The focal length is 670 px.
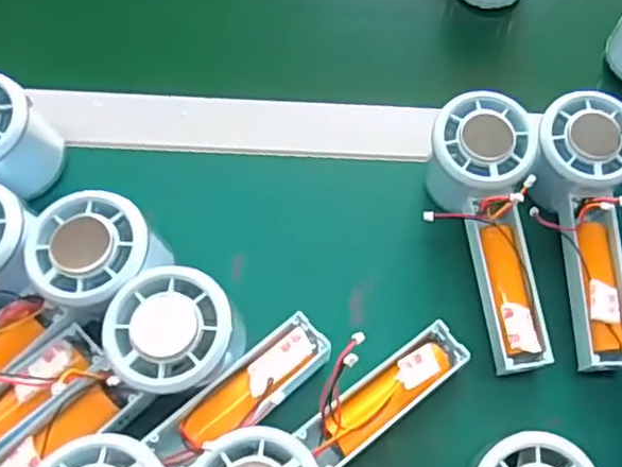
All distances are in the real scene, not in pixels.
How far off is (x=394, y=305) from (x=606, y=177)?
0.451 ft

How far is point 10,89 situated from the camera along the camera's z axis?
38.5cm

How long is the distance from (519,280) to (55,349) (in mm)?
239

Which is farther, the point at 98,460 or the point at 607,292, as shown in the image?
the point at 607,292

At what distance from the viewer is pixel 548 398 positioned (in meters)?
0.359

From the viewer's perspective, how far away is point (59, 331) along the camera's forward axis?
0.357 meters

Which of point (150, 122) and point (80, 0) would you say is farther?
point (80, 0)

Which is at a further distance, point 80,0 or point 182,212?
point 80,0

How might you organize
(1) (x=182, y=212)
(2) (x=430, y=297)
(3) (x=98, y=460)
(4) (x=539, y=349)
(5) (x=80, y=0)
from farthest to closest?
(5) (x=80, y=0) → (1) (x=182, y=212) → (2) (x=430, y=297) → (4) (x=539, y=349) → (3) (x=98, y=460)

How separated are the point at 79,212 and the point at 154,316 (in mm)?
70

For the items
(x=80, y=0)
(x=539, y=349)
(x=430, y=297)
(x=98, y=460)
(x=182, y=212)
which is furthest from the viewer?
(x=80, y=0)

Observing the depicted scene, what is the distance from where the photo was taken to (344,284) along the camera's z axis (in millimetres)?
398

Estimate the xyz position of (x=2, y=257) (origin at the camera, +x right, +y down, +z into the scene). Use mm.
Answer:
(-145, 11, 346)

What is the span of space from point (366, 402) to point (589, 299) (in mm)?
130

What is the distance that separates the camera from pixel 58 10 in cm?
121.1

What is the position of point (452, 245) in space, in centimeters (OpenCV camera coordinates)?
(8.5, 0.7, 39.3)

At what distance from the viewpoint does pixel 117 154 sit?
0.442 m

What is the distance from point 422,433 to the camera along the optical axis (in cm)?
35.6

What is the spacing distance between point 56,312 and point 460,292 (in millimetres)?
212

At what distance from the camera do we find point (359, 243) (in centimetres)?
40.7

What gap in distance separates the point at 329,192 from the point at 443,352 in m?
0.135

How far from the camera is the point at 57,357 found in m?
0.354

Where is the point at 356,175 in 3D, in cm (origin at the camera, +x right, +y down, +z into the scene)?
(3.0, -3.7, 43.4)
